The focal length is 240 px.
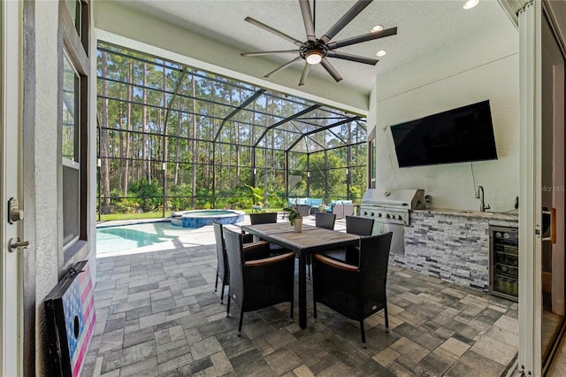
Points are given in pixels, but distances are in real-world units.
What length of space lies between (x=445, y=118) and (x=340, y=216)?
6382 mm

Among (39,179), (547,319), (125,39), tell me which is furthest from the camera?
(125,39)

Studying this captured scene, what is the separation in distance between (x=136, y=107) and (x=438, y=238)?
14.2 meters

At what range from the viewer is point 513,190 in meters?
3.32

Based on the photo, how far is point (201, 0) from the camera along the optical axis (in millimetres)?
3090

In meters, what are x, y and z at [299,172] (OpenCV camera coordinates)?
(0.97, -0.97, 14.23)

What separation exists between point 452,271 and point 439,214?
0.80 metres

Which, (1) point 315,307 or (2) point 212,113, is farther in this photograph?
(2) point 212,113

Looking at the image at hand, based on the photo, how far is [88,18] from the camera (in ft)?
8.91

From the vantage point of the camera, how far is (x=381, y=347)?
6.38 feet

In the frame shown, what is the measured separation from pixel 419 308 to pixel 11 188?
3348 millimetres

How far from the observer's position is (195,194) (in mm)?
14336

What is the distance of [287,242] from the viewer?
2.46 m

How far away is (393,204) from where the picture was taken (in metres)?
4.11

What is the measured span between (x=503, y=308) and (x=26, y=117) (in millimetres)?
4302

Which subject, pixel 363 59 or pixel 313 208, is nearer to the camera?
pixel 363 59

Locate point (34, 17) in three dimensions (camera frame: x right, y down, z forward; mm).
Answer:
(-1285, -886, 1236)

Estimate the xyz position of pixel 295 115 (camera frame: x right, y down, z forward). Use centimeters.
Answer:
(43, -242, 792)

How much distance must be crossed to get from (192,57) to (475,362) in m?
4.91

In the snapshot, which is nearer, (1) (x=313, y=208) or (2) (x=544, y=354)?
(2) (x=544, y=354)

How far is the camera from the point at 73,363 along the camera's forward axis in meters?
1.42

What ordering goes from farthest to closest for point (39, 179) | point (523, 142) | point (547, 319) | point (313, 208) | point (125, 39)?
point (313, 208)
point (125, 39)
point (547, 319)
point (523, 142)
point (39, 179)

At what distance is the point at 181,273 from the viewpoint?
3713 mm
